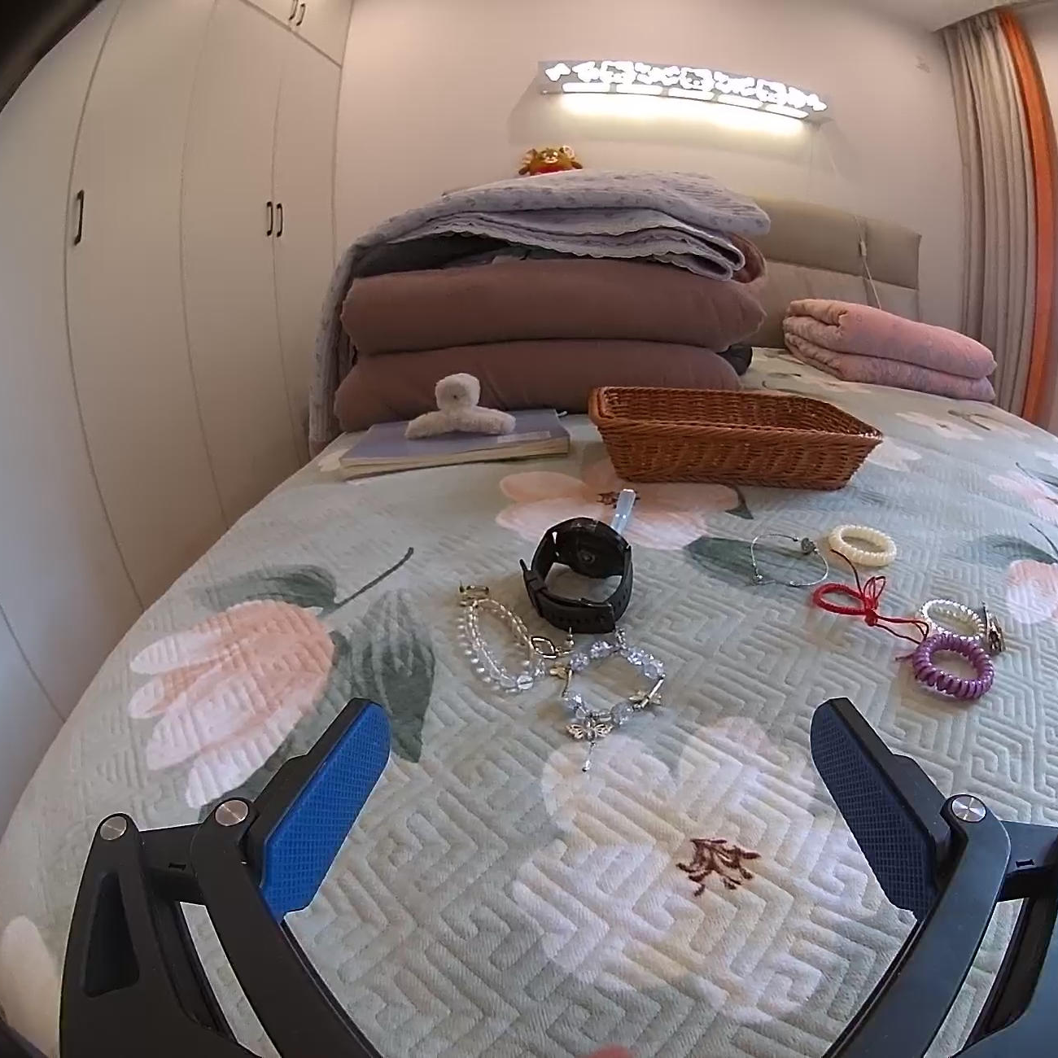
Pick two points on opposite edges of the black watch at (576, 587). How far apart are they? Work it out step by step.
Real size: about 6.8 cm
Edges: (576, 518), (576, 631)
Size in the image = 631 - 518 = 113 px
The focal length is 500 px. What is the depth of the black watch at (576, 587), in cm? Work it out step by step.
Distance from the camera = focal length * real size / size in the image = 500 * 6.8 / 113 = 30.1 cm
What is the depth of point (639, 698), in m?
0.232
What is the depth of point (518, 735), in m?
0.209
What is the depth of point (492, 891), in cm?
14.3
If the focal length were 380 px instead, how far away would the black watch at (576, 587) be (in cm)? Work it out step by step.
Distance from the camera = focal length * real size / size in the image = 380 * 6.8 / 113 = 22.9 cm
